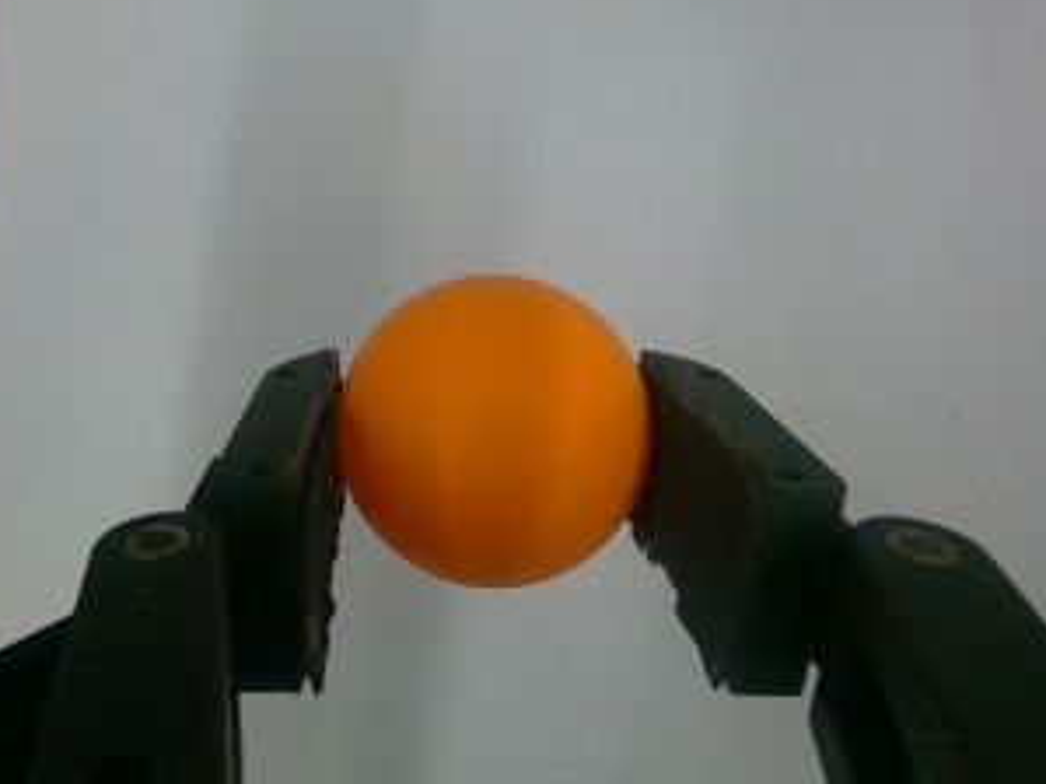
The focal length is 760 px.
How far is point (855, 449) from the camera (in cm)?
22.9
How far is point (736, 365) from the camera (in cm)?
23.9
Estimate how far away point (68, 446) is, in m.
0.30
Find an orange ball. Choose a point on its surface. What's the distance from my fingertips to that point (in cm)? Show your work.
Where the fingertips would meet: pixel (487, 414), depth ≈ 11.4 cm
Orange ball: pixel (491, 425), depth ≈ 7.8 cm
Ahead = object depth − fingertip depth = 7.8 − 11.4 = -3.6 cm
Right of the fingertips ≈ -0.3 cm
Down from the fingertips ≈ -0.1 cm
Distance = √(ahead² + right² + down²) = √((-3.6)² + (-0.3)² + (-0.1)²) = 3.6 cm
